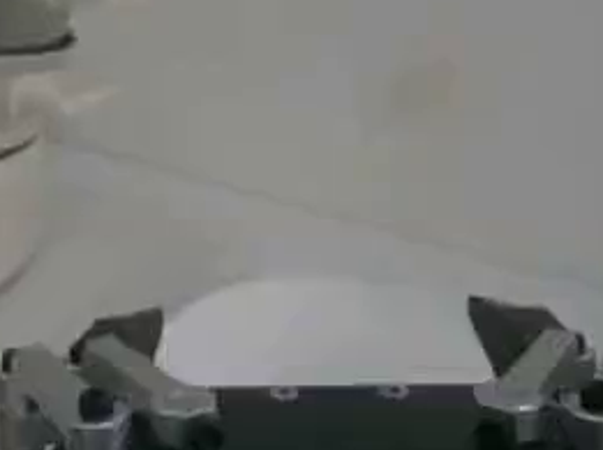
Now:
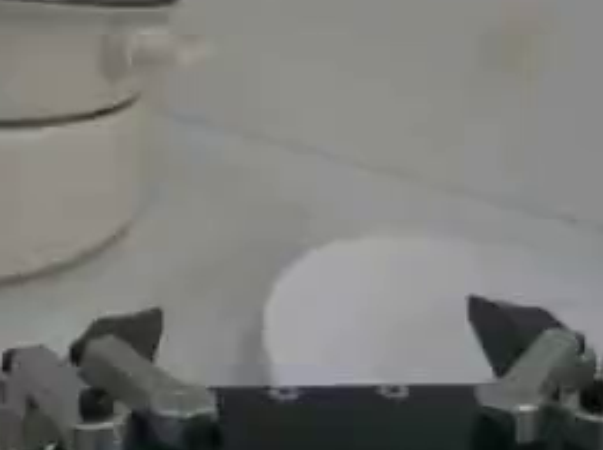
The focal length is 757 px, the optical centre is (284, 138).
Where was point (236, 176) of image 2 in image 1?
[145, 216]
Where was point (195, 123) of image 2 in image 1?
[110, 159]
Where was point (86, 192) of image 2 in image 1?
out of view
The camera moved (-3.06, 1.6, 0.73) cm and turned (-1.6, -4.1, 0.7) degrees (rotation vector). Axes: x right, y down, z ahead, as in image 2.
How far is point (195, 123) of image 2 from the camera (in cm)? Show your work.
In image 1: (110, 159)
Lens distortion: small
With the camera's turn undone = (110, 159) rotated by (1.6, 4.1, -0.7) degrees = (166, 139)
Shift in x = 166 − 195 = -29 px
Pixels from centre = 166 − 284 = -118 px
Depth = (focal length × move right − pixels from centre × move ahead) ÷ shift = (757 × (-3.06) − (-118) × 0.73) ÷ (-29) = (-2316.42 − (-86.14)) ÷ (-29) = -2230.28 ÷ (-29) = 76.9 cm
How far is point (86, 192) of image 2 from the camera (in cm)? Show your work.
In image 1: out of view, so can't triangulate
Estimated depth ≈ 41.1 cm
